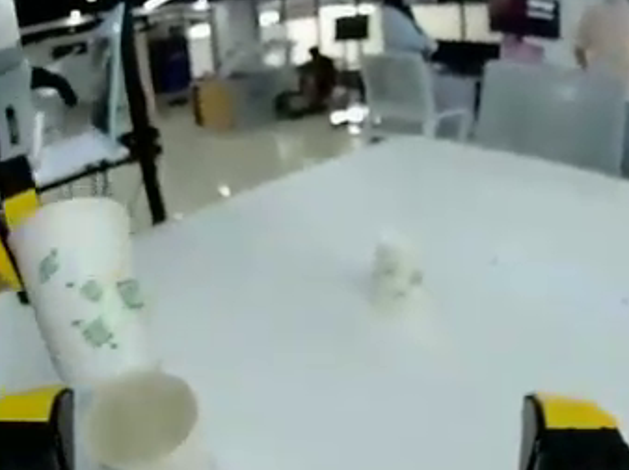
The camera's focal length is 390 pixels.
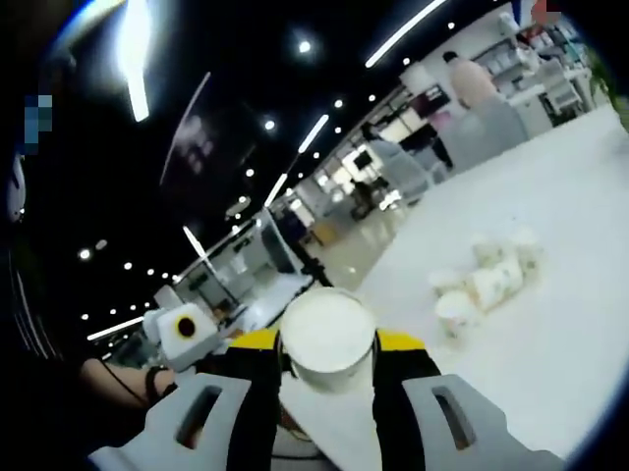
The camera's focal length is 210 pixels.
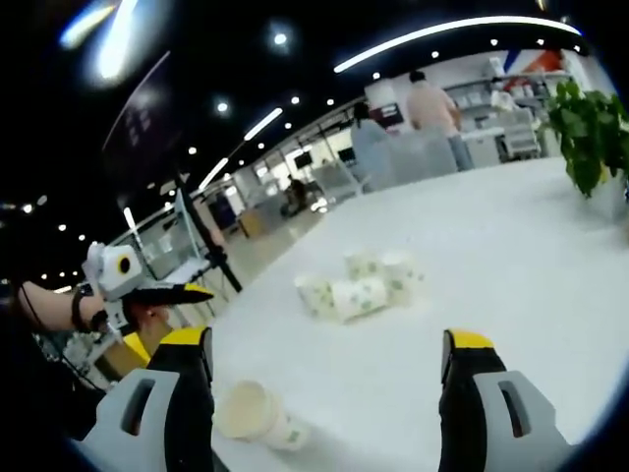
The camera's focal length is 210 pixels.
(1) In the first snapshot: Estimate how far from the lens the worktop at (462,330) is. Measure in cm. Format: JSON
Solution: {"answer_cm": 39}
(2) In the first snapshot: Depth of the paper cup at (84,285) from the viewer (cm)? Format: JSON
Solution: {"answer_cm": 15}
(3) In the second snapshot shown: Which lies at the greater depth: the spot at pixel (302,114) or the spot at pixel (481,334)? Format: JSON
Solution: {"answer": "spot at pixel (302,114)"}
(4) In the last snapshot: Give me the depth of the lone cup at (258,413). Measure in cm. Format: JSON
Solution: {"answer_cm": 13}
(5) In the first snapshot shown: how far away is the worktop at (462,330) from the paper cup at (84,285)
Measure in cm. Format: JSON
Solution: {"answer_cm": 36}
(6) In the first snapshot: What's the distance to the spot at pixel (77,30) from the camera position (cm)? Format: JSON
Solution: {"answer_cm": 464}
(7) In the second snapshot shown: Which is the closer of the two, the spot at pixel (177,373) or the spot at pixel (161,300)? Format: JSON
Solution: {"answer": "spot at pixel (177,373)"}
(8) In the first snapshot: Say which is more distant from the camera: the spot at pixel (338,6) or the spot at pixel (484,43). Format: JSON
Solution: {"answer": "spot at pixel (338,6)"}
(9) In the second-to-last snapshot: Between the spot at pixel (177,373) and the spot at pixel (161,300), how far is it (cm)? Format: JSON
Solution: {"answer_cm": 658}
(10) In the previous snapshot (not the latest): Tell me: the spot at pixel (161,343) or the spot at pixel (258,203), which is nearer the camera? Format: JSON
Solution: {"answer": "spot at pixel (161,343)"}
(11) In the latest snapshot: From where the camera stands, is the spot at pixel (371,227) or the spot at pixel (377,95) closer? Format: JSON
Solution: {"answer": "spot at pixel (371,227)"}
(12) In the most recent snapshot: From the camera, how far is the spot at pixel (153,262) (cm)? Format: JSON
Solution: {"answer_cm": 417}
